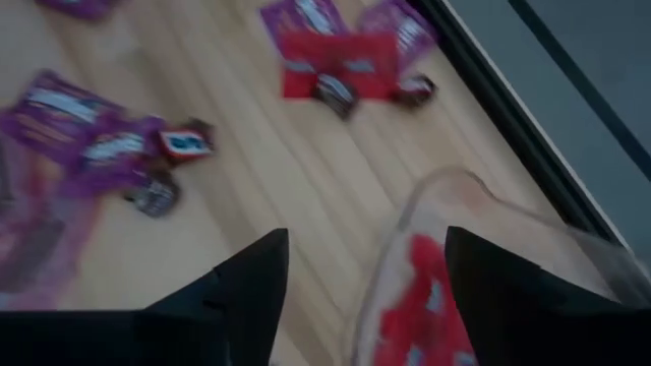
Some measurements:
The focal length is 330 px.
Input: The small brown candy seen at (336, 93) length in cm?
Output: 4.1
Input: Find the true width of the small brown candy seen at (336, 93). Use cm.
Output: 2.3
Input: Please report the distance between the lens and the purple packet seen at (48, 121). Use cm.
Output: 27.9
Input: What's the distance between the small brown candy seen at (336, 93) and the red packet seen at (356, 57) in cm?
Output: 4.7
